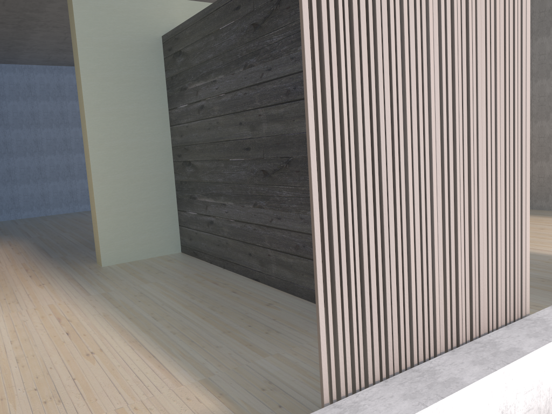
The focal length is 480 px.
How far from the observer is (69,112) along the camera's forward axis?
9.09 meters

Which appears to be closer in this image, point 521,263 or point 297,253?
point 521,263

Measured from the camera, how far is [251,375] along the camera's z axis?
7.04ft

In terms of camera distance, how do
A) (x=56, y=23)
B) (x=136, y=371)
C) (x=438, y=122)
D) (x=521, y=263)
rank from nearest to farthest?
(x=438, y=122) → (x=521, y=263) → (x=136, y=371) → (x=56, y=23)

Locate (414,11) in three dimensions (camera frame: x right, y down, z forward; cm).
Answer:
(44, -62, 152)

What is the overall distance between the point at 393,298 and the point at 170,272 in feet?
9.45

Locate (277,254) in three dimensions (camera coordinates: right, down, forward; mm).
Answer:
(13, 332, 3363)

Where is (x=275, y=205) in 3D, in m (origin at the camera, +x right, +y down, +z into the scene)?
(-0.01, -0.01, 3.31)

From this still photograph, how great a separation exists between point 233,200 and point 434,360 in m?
2.45

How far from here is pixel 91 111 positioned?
14.2 feet

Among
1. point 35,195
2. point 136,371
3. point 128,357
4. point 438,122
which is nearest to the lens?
point 438,122

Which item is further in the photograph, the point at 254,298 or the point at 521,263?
the point at 254,298

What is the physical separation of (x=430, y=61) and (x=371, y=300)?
0.80m

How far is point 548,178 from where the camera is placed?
5938 millimetres

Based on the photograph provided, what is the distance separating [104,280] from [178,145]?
144 cm

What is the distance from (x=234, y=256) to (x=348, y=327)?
2.56 meters

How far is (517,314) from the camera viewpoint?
76.7 inches

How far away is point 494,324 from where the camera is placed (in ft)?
6.12

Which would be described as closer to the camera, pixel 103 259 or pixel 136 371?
pixel 136 371

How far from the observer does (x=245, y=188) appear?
11.9ft

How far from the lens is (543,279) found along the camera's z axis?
128 inches

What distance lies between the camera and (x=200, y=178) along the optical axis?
169 inches

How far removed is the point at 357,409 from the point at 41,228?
7.06 m
